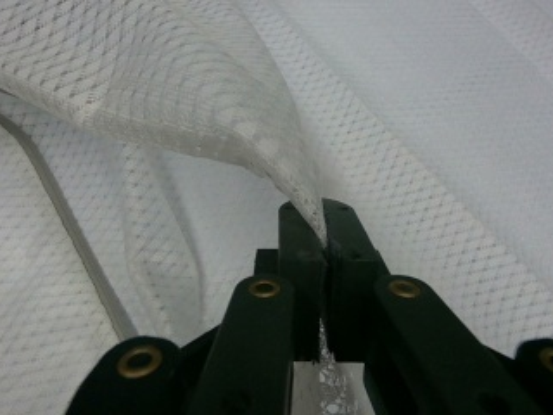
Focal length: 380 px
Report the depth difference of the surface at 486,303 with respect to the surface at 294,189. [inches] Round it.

4

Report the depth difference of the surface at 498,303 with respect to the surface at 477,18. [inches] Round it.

-3

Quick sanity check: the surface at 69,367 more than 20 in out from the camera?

Nope.

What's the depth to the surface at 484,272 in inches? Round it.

8

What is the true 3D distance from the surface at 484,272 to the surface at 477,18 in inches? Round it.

8

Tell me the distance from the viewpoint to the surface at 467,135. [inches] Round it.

9

